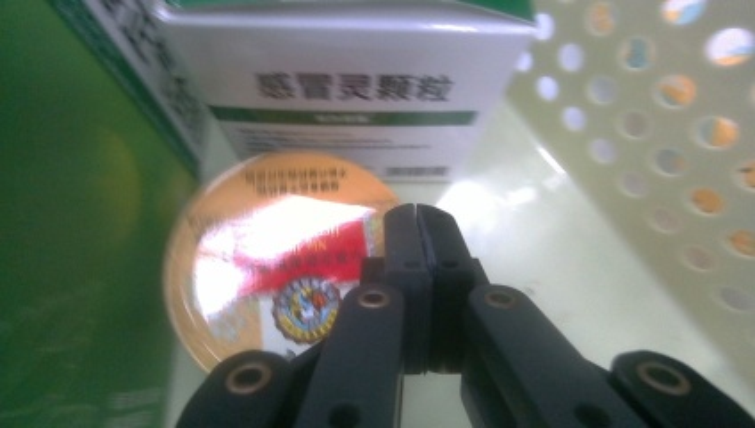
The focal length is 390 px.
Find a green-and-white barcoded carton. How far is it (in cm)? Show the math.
Location: (365, 81)
Opposite edges: (200, 90), (503, 90)
Size in the image = 503 - 200 = 303 px
Physical size ≈ 7.4 cm
Depth = focal length · physical size / size in the image = 390 · 7.4 / 303 = 9.5 cm
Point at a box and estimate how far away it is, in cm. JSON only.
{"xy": [114, 24], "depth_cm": 9.7}
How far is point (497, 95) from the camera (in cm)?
10.1
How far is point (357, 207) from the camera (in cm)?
11.7
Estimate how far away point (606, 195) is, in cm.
14.0
